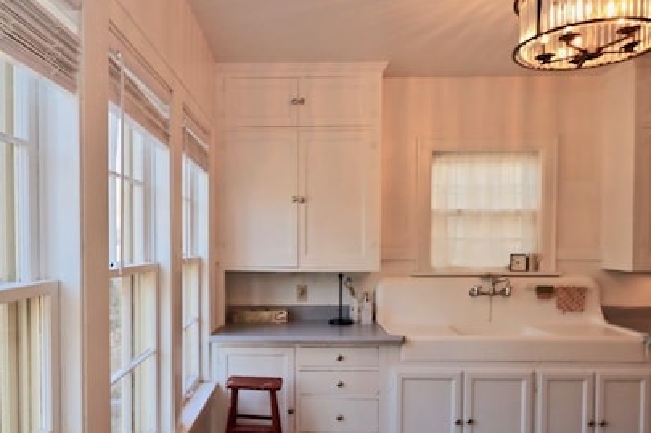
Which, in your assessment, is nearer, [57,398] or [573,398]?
[57,398]

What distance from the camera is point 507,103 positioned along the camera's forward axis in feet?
11.9

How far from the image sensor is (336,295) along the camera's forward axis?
3.44 meters

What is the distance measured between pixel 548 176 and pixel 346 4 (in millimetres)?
2078

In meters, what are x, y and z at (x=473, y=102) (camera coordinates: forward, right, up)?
(3.60, 1.07, 0.83)

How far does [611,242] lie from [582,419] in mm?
1283

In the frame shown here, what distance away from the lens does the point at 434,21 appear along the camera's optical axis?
106 inches

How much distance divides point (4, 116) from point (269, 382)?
199cm

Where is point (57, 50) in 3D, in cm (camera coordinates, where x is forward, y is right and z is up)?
(102, -62, 38)

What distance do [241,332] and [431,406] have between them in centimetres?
129

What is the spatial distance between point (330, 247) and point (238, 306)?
85cm

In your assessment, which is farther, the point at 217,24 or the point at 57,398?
the point at 217,24

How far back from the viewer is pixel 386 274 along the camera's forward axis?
11.4 ft

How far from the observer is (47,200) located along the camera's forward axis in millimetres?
1116

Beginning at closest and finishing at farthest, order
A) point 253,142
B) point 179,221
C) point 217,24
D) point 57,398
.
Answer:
point 57,398, point 179,221, point 217,24, point 253,142

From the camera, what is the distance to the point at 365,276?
3.48 metres

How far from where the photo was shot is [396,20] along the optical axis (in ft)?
8.63

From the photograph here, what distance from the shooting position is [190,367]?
2636mm

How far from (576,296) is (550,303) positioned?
6.9 inches

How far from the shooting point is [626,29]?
192cm

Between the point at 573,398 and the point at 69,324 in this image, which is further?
the point at 573,398

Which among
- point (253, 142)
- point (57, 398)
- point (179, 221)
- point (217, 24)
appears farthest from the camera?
point (253, 142)

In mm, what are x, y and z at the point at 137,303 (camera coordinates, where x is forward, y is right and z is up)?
(1813, -792, -366)
